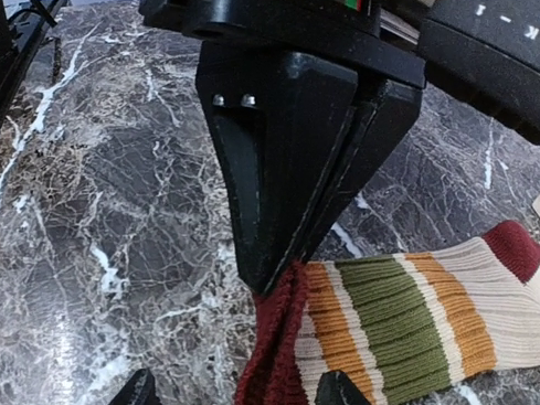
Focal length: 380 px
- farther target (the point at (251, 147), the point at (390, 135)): The point at (251, 147).
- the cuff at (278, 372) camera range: 10 centimetres.
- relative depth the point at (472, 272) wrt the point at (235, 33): 10 centimetres.
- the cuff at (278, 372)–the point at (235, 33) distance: 9 centimetres.
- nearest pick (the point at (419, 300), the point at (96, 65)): The point at (419, 300).
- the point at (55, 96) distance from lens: 24 centimetres.
